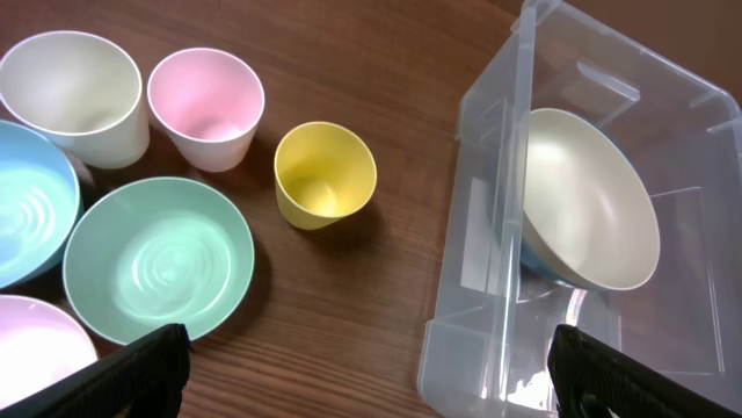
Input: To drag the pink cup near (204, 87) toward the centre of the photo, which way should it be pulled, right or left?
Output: right
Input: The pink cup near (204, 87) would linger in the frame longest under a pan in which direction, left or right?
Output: left
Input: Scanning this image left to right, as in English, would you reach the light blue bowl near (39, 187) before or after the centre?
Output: before
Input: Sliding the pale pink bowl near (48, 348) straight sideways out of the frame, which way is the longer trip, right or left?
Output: right
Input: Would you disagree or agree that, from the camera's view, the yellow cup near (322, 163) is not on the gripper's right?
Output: agree
